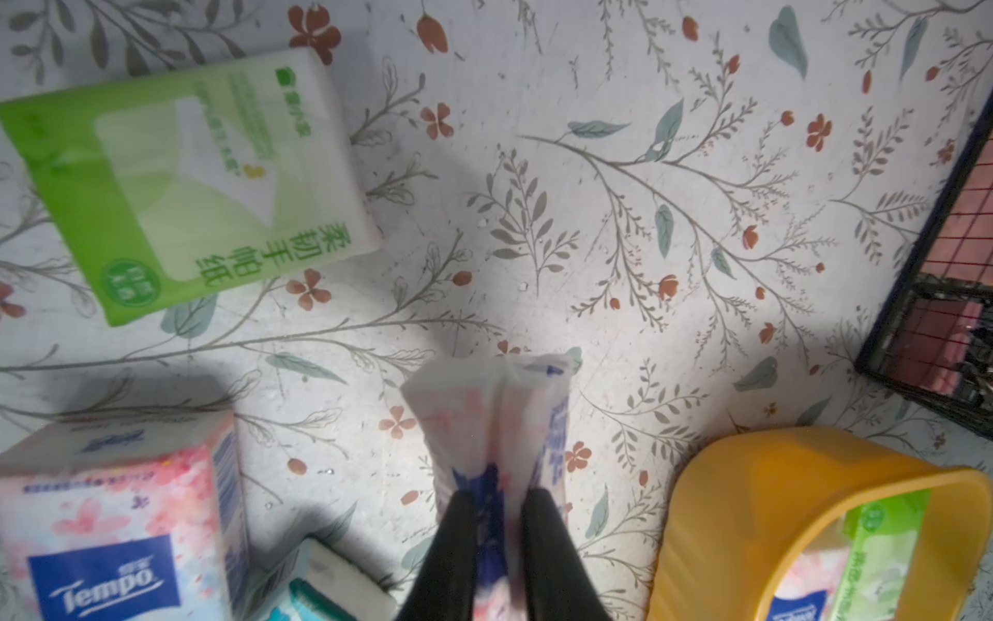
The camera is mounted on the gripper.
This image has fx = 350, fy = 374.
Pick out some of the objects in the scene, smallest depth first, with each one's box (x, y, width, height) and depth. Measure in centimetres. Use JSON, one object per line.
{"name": "green tissue pack", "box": [0, 48, 381, 278], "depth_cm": 8.9}
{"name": "yellow plastic container", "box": [647, 427, 346, 194], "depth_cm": 15.9}
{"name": "green tissue pack", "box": [830, 490, 100, 131], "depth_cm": 16.1}

